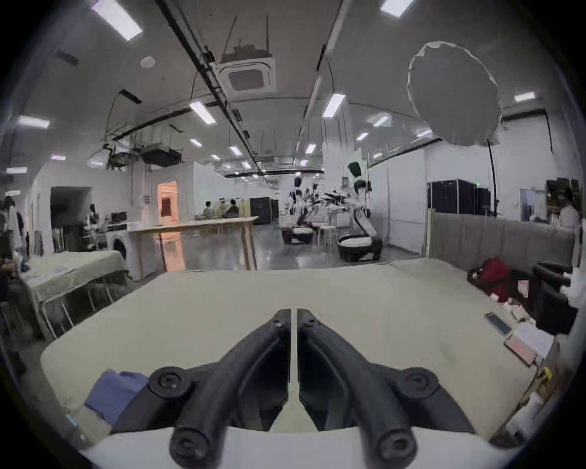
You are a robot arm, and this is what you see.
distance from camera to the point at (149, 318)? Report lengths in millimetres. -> The point at (149, 318) sits about 497 millimetres away.
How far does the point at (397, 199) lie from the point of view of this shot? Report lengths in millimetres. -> I'd estimate 2890 millimetres.
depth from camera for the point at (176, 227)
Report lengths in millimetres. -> Depth: 1712 millimetres.
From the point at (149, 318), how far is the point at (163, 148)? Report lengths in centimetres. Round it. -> ~669 centimetres
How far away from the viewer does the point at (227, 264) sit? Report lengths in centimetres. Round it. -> Around 282 centimetres.
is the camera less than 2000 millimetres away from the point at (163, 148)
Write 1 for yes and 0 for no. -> 0
